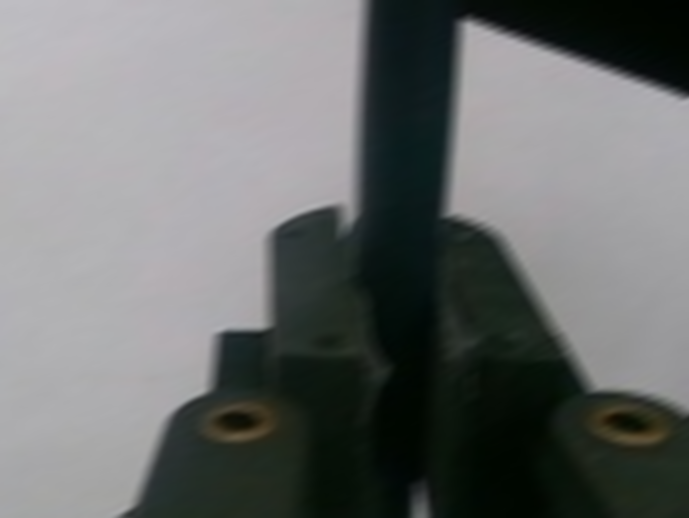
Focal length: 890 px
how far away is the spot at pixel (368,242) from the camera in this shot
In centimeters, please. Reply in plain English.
Close to 9.1 cm.
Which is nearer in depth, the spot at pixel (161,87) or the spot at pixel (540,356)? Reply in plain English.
The spot at pixel (540,356), by the look of it.
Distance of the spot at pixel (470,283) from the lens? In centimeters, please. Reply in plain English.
That's 9.4 cm.
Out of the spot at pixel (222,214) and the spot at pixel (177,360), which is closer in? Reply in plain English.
It's the spot at pixel (177,360).
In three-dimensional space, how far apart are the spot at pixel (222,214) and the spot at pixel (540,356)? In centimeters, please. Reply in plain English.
About 24.6 cm, straight-line.
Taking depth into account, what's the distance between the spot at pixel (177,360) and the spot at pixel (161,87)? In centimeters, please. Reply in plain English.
It's about 16.2 cm.
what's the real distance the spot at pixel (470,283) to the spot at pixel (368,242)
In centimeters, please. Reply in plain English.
1.2 cm or so.
